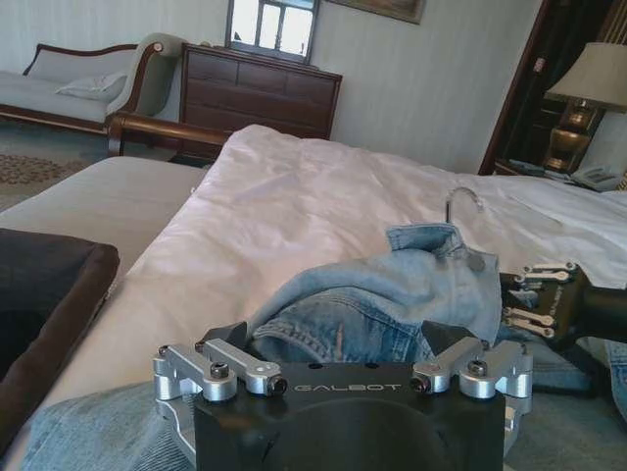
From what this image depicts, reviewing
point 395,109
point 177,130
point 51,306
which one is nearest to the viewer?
point 51,306

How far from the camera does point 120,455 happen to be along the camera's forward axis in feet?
0.61

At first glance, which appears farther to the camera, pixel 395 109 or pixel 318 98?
pixel 395 109

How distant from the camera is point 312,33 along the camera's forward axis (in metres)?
3.11

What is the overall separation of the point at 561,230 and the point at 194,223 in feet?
3.27

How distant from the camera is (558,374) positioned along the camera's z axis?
41.1 cm

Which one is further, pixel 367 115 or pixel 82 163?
pixel 367 115

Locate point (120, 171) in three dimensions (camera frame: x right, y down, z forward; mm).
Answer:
(-656, -233, 1296)

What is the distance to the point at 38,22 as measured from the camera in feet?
9.68

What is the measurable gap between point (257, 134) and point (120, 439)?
124.8 cm

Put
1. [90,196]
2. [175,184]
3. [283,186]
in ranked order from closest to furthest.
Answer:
[283,186], [90,196], [175,184]

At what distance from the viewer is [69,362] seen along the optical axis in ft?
1.01

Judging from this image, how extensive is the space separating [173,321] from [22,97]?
2.96 m

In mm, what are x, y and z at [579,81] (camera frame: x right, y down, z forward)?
(1490, -890, 2155)

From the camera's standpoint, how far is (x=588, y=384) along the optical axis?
41.8 cm

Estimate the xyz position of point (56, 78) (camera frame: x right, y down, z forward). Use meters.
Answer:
(-2.011, -1.255, 2.985)

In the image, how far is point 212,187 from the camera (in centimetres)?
79.6

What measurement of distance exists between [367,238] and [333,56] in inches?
116.55

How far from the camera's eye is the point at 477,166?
370.4 centimetres

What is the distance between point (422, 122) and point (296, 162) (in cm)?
268.3

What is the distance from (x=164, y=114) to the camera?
10.498 ft

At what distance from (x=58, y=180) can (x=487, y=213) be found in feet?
7.58
